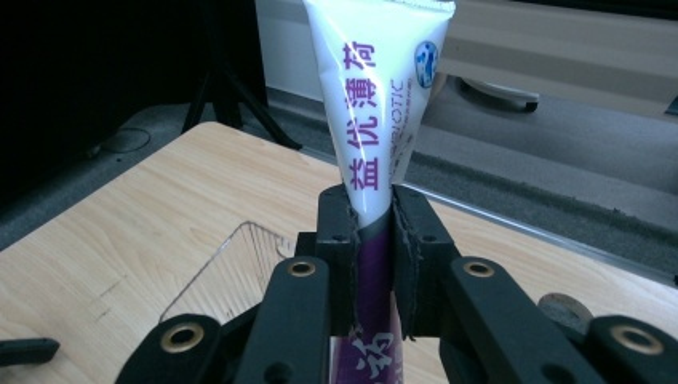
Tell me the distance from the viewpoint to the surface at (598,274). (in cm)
Its depth is about 35.7 cm.
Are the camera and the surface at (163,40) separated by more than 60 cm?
yes
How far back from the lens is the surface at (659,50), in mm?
Close to 970 mm.
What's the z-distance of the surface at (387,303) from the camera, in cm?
The surface at (387,303) sits about 9.5 cm away.
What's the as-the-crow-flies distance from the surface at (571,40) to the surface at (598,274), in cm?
~99.0 cm
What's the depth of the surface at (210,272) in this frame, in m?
I'd say 0.243 m.
